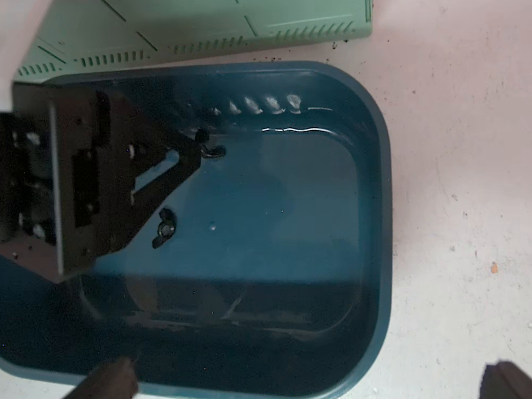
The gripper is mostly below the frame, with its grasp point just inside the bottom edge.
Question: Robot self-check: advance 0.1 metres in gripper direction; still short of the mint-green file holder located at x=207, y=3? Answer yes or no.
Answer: yes

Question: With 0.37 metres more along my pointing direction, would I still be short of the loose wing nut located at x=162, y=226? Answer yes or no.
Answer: no

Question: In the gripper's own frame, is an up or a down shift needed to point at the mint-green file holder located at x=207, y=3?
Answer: up

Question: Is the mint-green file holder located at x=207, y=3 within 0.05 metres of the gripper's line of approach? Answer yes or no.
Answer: no

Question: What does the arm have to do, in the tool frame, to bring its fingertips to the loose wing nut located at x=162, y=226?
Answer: left 0.112 metres, then down 0.057 metres, then forward 0.154 metres

